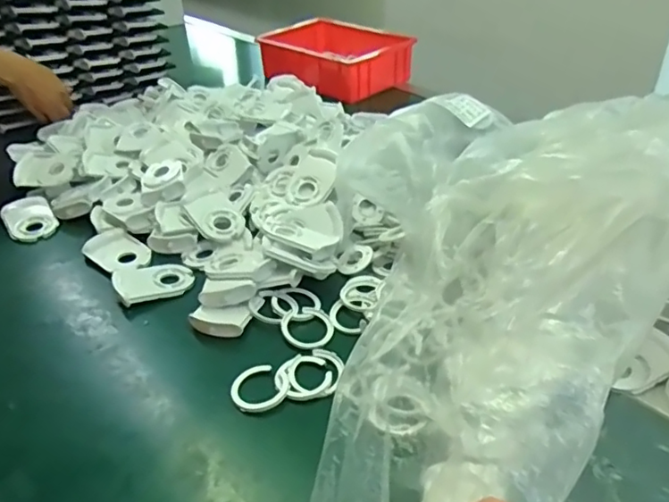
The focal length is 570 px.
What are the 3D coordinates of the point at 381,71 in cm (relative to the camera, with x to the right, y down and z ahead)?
(9.7, -36.8, 117.2)

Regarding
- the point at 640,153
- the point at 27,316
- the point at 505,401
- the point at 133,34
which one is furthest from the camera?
the point at 133,34

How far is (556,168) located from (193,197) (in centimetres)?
43.6

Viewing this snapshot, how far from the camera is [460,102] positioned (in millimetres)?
732

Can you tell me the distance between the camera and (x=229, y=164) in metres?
0.822

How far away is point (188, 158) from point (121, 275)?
244 millimetres

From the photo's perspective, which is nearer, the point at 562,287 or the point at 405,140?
the point at 562,287

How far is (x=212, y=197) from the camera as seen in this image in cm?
71.7

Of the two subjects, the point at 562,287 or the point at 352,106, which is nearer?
the point at 562,287

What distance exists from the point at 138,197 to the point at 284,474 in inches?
18.66

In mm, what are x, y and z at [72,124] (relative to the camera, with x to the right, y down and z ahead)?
(-421, -203, 924)

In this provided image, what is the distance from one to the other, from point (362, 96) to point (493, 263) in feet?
2.401

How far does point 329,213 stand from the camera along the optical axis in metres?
0.678

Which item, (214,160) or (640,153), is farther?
(214,160)

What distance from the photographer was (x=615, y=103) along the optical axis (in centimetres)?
59.3

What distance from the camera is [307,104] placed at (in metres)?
1.001

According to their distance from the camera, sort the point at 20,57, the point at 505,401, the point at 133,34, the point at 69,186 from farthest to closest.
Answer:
the point at 133,34, the point at 20,57, the point at 69,186, the point at 505,401

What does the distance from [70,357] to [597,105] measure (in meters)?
0.582

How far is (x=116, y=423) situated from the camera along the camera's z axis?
48.0 cm

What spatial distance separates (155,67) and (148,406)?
0.919 meters

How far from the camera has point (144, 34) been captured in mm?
1165

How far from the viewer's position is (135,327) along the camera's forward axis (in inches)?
23.67

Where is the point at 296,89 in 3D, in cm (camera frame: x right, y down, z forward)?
(-6.5, -28.1, 100.0)
